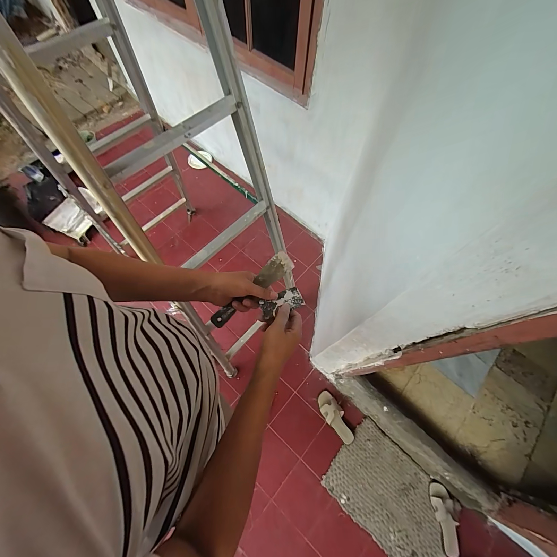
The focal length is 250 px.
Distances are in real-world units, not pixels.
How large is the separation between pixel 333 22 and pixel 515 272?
1013mm

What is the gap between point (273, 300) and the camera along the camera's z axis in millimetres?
500

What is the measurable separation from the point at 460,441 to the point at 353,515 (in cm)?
64.7

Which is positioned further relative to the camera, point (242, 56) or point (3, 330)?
point (242, 56)

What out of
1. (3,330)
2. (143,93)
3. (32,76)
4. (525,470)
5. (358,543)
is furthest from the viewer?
(525,470)

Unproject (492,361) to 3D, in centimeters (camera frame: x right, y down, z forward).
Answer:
(121.8, 47.0, 143.1)

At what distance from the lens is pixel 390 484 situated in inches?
46.10

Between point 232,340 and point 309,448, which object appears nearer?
point 309,448

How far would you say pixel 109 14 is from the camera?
70.6cm

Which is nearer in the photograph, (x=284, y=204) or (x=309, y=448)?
(x=309, y=448)

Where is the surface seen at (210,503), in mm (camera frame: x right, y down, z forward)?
(-84, 280, 314)

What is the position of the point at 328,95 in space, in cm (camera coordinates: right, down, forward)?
(21.2, -77.1, 106.3)

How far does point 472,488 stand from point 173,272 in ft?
5.16

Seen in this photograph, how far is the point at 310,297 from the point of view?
5.073 feet

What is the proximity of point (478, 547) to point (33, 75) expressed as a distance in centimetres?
203.7

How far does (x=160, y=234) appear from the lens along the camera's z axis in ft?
5.55

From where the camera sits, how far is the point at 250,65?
3.819ft

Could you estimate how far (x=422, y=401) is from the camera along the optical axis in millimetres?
1311

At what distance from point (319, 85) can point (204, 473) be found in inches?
51.48

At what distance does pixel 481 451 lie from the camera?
126.0 centimetres

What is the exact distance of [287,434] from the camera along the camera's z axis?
1231 mm

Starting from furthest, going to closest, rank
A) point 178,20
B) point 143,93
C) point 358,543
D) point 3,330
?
point 178,20, point 358,543, point 143,93, point 3,330

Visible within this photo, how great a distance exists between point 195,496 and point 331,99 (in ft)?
4.35
